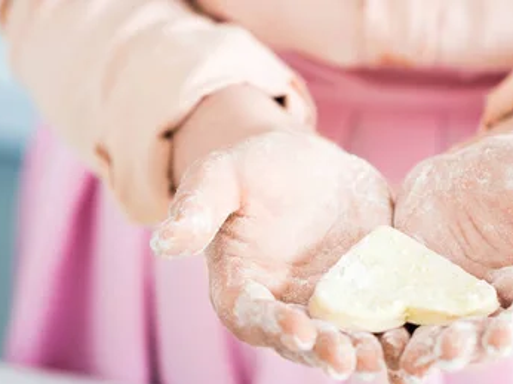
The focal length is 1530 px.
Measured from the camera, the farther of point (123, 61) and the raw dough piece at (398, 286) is point (123, 61).
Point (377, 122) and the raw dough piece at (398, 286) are 11 in apart.
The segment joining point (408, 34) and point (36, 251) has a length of 14 in.
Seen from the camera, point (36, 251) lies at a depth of 46 in.
